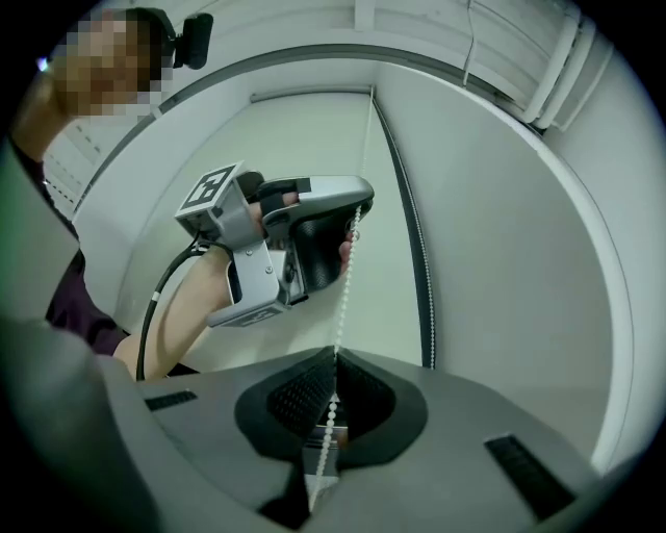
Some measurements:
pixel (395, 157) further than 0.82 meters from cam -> no
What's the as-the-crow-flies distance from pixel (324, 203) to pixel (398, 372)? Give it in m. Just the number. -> 0.135
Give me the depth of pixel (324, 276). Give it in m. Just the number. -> 0.159
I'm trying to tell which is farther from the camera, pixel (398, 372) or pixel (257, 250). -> pixel (257, 250)
